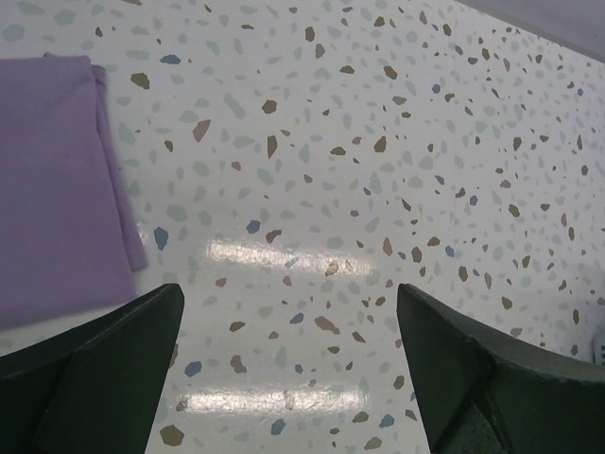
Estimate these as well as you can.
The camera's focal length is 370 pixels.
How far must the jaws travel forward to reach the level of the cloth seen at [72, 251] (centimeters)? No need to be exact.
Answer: 11
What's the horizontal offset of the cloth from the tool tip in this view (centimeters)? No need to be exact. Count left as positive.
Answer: +18
